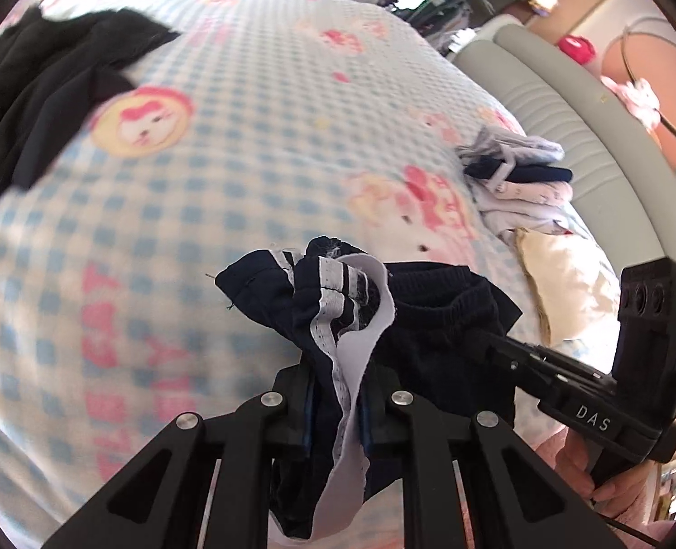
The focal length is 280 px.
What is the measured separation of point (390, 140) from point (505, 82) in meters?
0.981

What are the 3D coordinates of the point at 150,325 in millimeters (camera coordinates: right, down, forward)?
(-106, 29, 130)

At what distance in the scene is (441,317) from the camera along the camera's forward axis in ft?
0.434

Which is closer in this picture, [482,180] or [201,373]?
[201,373]

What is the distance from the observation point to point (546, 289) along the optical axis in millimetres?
331

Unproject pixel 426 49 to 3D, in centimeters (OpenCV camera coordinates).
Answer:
(33.3, -83.6, 74.7)

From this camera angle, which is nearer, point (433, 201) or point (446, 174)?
point (433, 201)

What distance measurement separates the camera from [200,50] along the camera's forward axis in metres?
0.281

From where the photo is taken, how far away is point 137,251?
143 millimetres

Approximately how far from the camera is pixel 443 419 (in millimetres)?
67

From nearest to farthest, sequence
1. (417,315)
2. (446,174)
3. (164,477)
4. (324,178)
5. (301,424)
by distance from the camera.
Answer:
(164,477) → (301,424) → (417,315) → (324,178) → (446,174)

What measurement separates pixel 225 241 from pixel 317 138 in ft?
0.583

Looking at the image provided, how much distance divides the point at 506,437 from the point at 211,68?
43.7 cm

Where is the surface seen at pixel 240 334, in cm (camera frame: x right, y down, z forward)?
(-5.8, 3.6, 15.7)

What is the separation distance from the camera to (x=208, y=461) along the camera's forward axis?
0.191 feet

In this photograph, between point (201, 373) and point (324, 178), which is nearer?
point (201, 373)

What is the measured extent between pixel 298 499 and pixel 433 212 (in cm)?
33.4

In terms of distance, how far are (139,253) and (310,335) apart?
0.425 feet

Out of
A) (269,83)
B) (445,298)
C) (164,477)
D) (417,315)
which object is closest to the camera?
(164,477)

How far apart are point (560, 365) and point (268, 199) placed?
25.5 cm

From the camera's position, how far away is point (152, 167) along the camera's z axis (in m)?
0.175

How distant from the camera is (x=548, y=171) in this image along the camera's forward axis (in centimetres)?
38.1

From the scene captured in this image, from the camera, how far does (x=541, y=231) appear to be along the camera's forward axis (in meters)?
0.400
